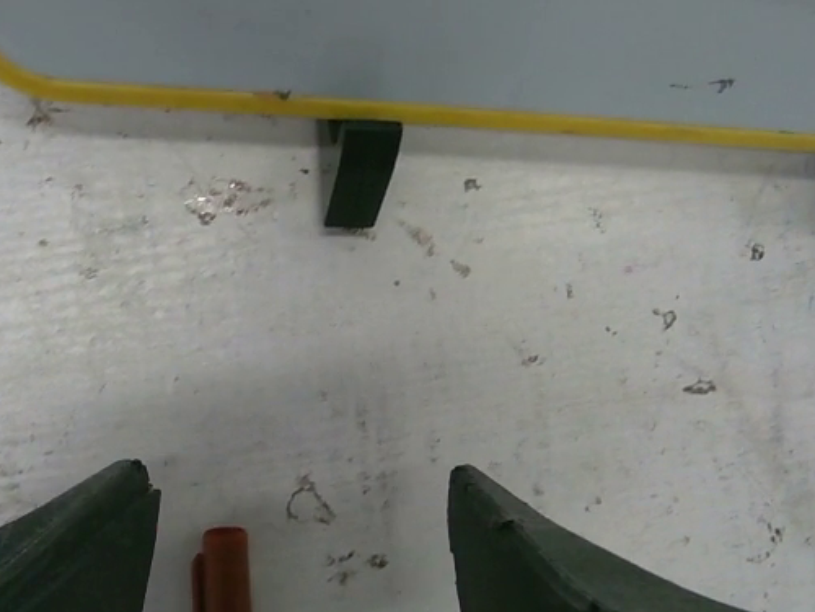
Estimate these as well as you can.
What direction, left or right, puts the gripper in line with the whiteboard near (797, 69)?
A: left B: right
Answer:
B: right
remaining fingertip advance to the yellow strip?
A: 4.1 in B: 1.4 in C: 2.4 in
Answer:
C: 2.4 in
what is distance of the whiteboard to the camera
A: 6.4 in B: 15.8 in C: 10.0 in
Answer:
A: 6.4 in
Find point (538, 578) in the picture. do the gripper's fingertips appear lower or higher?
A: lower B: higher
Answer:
B: higher
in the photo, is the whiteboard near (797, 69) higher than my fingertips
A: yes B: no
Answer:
A: yes
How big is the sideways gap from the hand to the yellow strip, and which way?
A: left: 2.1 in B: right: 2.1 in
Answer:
A: left: 2.1 in
